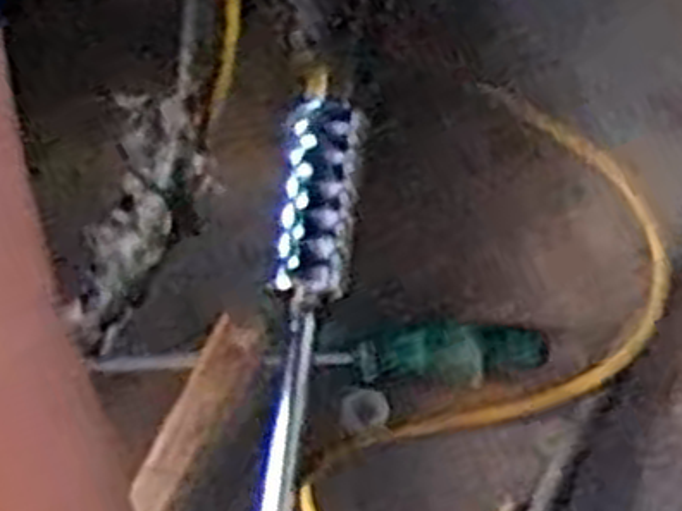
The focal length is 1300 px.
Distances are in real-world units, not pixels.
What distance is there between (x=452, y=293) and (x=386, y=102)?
0.359ft

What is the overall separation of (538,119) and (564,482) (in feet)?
0.644

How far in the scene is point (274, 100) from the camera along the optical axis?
27.31 inches

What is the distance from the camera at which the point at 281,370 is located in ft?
2.136

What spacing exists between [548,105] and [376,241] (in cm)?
12.6

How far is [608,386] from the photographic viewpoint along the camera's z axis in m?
0.684

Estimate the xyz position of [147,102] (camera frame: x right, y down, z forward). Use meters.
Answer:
(-0.092, -0.072, 0.611)

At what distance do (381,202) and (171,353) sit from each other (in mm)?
139

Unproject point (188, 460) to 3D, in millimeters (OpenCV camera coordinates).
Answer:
(-74, 100, 624)

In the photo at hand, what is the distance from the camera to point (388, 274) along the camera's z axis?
0.678 metres

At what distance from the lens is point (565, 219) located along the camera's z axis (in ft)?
2.311

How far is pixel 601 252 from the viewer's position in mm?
701

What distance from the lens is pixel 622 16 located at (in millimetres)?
748

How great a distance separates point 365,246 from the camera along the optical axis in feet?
2.230

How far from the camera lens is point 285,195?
26.70 inches

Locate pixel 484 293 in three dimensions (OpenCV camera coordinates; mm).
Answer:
(75, 20, 686)

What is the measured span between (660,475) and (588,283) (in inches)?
4.19
